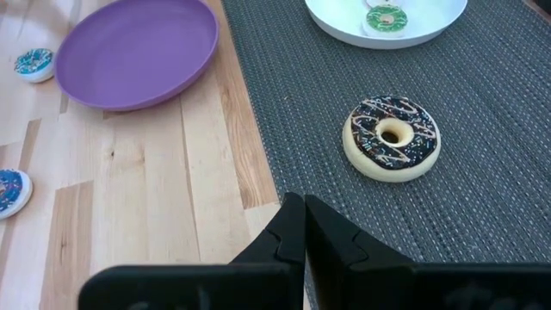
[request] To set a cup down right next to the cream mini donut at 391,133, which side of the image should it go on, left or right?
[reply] Right.
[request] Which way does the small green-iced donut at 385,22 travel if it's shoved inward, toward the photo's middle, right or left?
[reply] Left.
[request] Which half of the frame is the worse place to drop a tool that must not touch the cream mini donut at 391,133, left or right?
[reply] Right.
